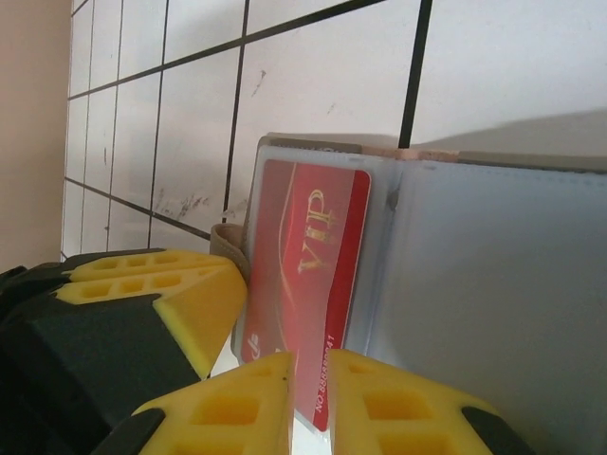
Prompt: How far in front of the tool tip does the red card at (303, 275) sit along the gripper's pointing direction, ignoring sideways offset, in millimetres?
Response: Around 42 millimetres forward.

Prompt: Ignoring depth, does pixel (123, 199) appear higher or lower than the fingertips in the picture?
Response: In the picture, pixel (123, 199) appears higher than the fingertips.

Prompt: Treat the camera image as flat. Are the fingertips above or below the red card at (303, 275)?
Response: The fingertips appear below the red card at (303, 275) in the camera image.

